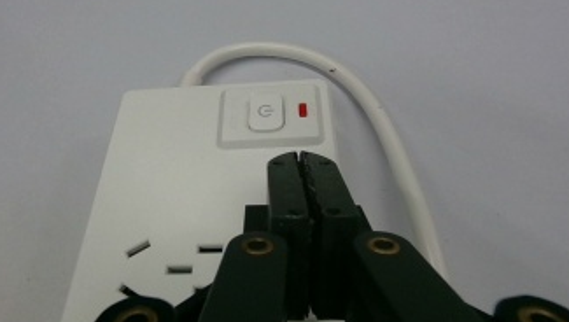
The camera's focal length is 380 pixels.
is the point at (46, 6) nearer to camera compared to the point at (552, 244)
no

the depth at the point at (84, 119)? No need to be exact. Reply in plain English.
I'd say 18 cm.

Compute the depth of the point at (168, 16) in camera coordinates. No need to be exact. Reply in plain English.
22 cm, roughly.

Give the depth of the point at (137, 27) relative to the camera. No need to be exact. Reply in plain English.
Roughly 22 cm from the viewpoint.

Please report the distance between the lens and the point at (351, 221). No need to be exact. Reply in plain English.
Depth: 8 cm.

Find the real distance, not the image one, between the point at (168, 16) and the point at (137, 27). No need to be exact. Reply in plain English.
The distance is about 2 cm.

